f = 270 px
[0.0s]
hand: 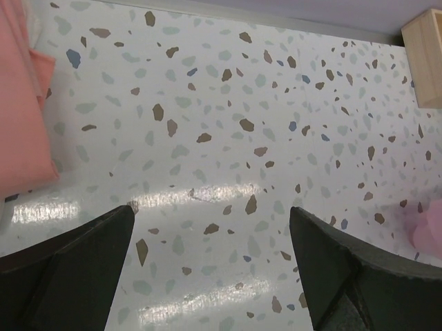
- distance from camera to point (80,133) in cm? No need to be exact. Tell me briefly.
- I'd say 28 cm.
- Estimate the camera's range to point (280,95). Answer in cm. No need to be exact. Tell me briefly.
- Looks like 38 cm.
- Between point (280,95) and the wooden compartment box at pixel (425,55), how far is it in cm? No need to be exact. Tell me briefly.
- Just about 31 cm.
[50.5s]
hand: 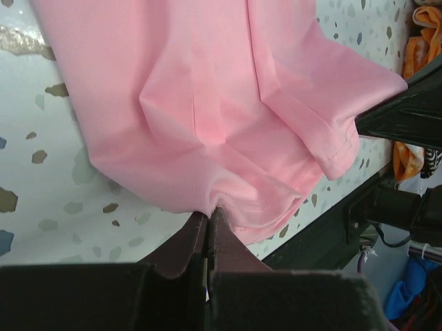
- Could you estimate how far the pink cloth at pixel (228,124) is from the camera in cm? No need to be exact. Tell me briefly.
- It's roughly 23 cm from the lens.
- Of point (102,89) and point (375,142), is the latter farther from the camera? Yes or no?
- Yes.
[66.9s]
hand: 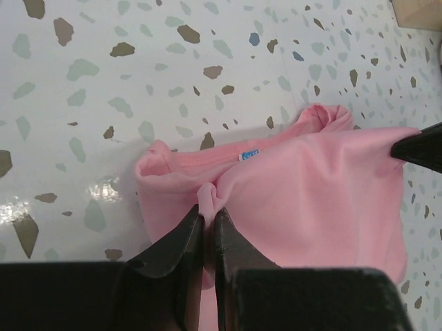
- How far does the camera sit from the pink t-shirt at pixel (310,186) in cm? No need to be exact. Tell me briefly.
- I'd say 19 cm.
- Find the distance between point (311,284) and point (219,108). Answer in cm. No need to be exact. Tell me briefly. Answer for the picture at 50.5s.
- The distance is about 20 cm.
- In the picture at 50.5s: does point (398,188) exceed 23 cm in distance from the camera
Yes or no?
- Yes.
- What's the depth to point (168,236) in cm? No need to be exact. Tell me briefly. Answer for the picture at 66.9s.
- 10 cm.
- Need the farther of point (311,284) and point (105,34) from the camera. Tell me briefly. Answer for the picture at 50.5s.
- Farther: point (105,34)
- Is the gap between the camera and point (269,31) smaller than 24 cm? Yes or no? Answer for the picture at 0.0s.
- No.
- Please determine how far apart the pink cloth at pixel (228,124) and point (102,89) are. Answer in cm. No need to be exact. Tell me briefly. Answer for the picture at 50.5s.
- ~10 cm
